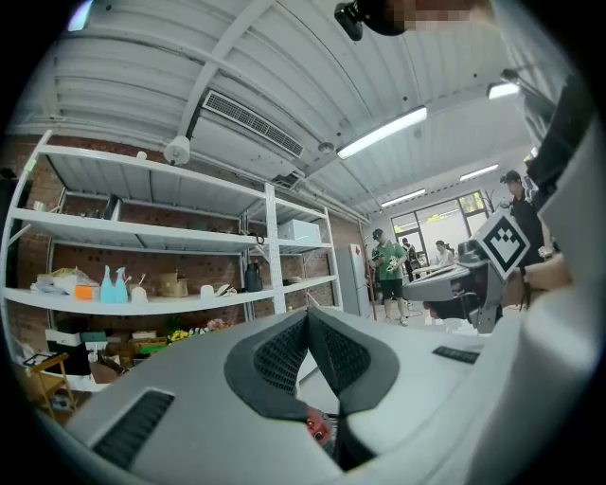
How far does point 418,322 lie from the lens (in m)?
1.752

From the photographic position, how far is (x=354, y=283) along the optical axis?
7.983 ft

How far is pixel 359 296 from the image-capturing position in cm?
238.4

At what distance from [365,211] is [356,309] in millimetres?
3547

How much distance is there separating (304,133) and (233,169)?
103.7 cm

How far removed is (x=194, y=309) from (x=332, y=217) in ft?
11.313

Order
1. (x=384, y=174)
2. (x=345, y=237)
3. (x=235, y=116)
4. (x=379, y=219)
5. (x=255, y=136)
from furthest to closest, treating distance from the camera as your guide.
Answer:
(x=379, y=219) → (x=345, y=237) → (x=384, y=174) → (x=255, y=136) → (x=235, y=116)

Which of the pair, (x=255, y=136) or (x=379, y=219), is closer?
(x=255, y=136)

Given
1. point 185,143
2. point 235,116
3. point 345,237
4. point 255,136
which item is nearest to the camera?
point 185,143

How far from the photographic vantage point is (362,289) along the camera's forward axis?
2525mm

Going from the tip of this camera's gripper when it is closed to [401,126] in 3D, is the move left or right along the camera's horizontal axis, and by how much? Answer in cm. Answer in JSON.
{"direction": "right", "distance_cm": 106.2}

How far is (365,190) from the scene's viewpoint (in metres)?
3.402

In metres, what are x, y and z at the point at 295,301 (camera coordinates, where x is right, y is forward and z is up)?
(-0.120, 2.041, -0.925)

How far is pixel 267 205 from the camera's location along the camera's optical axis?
124.0 cm

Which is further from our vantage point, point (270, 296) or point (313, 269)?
point (313, 269)

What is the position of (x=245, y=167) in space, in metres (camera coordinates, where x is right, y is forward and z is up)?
(-0.763, 1.688, 0.957)

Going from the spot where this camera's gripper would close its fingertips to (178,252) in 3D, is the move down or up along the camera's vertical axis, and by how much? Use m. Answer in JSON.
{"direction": "down", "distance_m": 0.059}

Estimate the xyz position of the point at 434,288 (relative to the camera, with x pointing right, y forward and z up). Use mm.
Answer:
(178, 150, -66)

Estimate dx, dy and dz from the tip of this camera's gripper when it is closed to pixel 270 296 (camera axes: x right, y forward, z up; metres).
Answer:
(-0.264, 0.925, -0.374)

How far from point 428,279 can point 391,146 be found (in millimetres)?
2720

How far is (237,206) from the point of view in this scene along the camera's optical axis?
1.365 meters

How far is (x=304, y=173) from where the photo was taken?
2.248 m

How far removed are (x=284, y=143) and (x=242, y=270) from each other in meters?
1.543

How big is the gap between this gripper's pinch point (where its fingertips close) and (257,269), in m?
1.039

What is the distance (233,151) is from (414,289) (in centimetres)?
190.0

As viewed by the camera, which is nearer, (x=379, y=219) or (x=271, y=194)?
(x=271, y=194)

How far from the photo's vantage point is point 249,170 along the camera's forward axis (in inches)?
69.22
